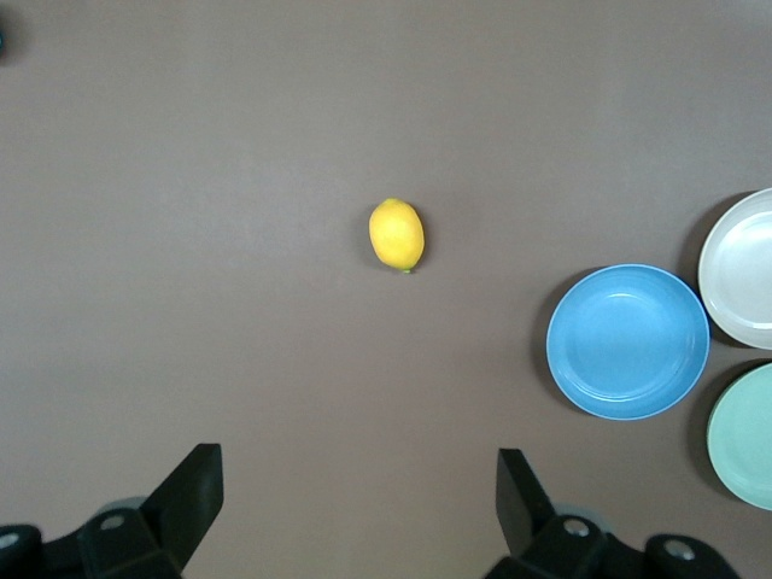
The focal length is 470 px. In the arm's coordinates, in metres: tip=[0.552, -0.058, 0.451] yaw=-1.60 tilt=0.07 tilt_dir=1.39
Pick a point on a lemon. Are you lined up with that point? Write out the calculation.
Lemon: pixel (395, 223)
Spot straight below the gripper: (406, 315)
Gap right in the picture ≈ -0.008 m
Gap up in the picture ≈ 0.115 m
Picture right, in the arm's axes = (cos(yaw), sin(yaw)) = (cos(-1.60), sin(-1.60)) = (-0.029, -1.000)
Picture up, in the arm's axes = (-sin(yaw), cos(yaw)) = (1.000, -0.029)
Move = gap right · picture right + gap up · picture up = -0.008 · (-0.029, -1.000) + 0.115 · (1.000, -0.029) = (0.115, 0.005) m
Target = tip + move = (0.552, -0.058) + (0.115, 0.005) = (0.667, -0.053) m
Length of the move = √(0.115² + 0.005²) = 0.115 m
Lined up (within 0.02 m)? 0.115 ≥ 0.02, so no
